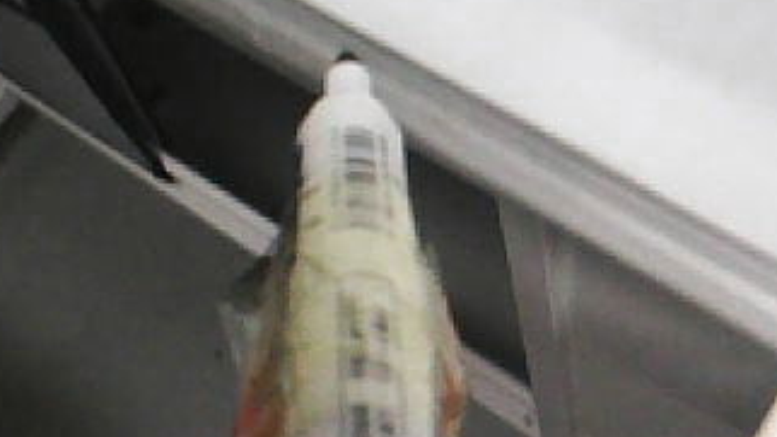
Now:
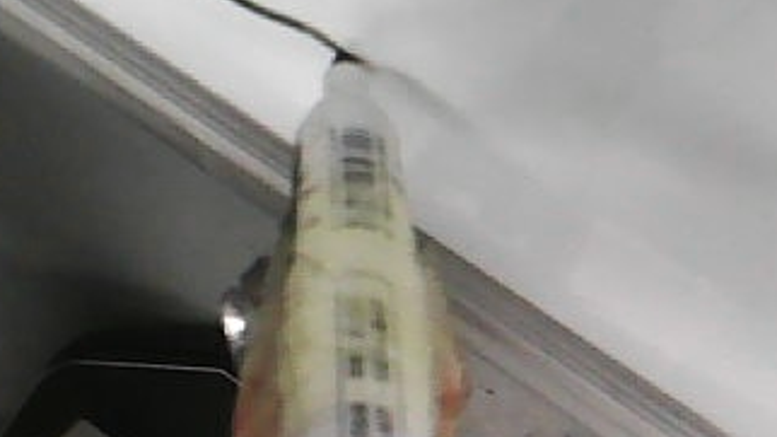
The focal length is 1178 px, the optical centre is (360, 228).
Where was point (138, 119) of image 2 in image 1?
[211, 16]
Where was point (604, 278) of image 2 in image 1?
[525, 37]
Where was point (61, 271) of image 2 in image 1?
out of view
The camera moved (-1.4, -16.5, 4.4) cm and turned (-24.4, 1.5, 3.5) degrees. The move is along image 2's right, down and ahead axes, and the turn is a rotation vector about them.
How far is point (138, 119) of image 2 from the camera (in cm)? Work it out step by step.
Match in image 1: (211, 16)
Lens distortion: small
Corrected for the turn = (211, 16) rotated by (24.4, -1.5, -3.5) degrees = (114, -573)
Shift in y = -573 - 119 = -692 px
Pixels from centre = -573 - 228 = -801 px
Depth = (focal length * move down - pixels from centre * move ahead) / shift = (1178 * (-16.5) - (-801) * 4.4) / (-692) = (-19437 - (-3524.4)) / (-692) = -15912.6 / (-692) = 23.0 cm
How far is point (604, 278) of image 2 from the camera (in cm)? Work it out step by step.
Match in image 1: (525, 37)
Lens distortion: small
Corrected for the turn = (525, 37) rotated by (24.4, -1.5, -3.5) degrees = (489, -564)
Shift in y = -564 - 278 = -842 px
Pixels from centre = -564 - 228 = -792 px
Depth = (focal length * move down - pixels from centre * move ahead) / shift = (1178 * (-16.5) - (-792) * 4.4) / (-842) = (-19437 - (-3484.8)) / (-842) = -15952.2 / (-842) = 18.9 cm
